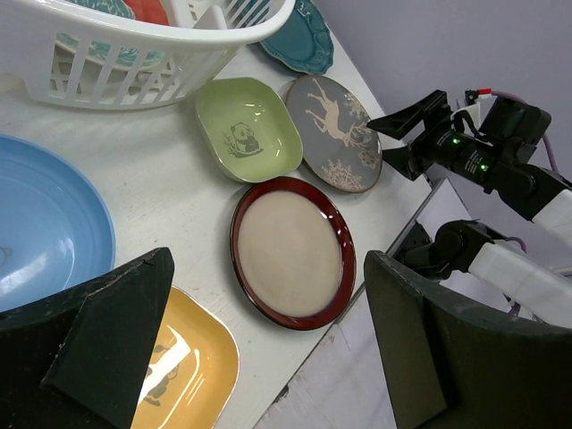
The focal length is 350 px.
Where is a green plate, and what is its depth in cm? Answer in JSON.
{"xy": [251, 134], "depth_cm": 49.3}
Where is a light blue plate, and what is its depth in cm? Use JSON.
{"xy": [56, 227], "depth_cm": 31.9}
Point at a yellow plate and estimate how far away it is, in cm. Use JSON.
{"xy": [191, 377], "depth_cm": 34.8}
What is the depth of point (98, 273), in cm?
31.8
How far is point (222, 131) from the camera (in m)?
0.465
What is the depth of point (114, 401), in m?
0.100
